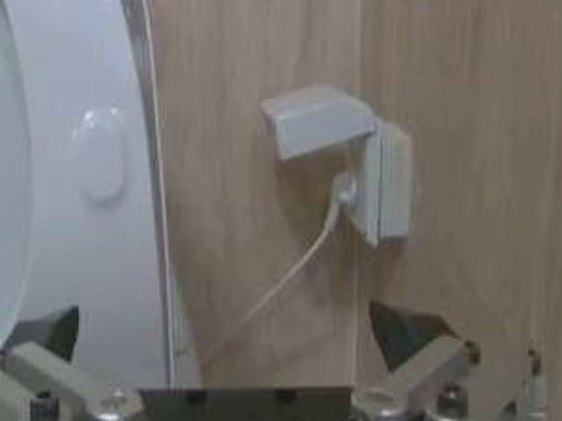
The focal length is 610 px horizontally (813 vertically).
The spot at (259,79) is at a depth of 75.5 cm.
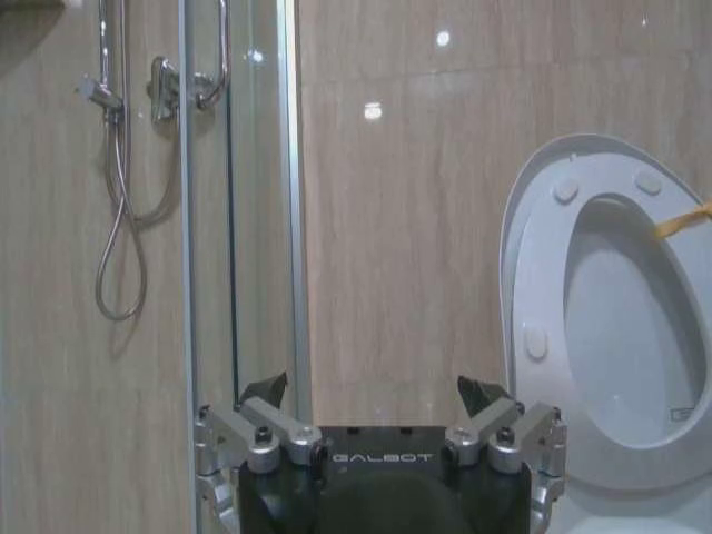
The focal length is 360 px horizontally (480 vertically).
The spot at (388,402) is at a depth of 89.2 cm.
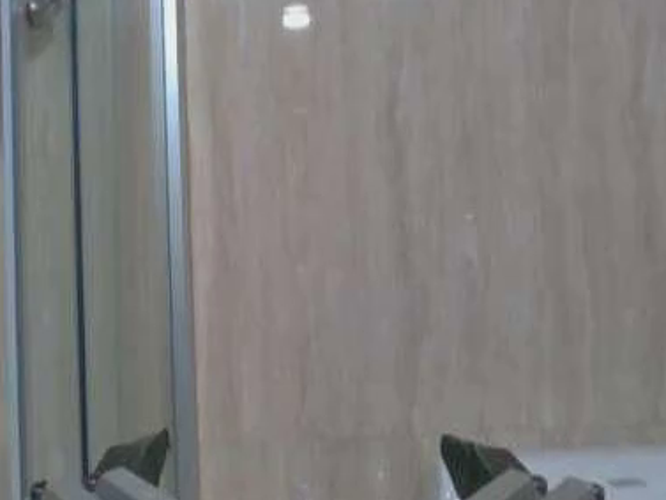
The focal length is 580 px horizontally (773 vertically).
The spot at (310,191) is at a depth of 96.5 cm.
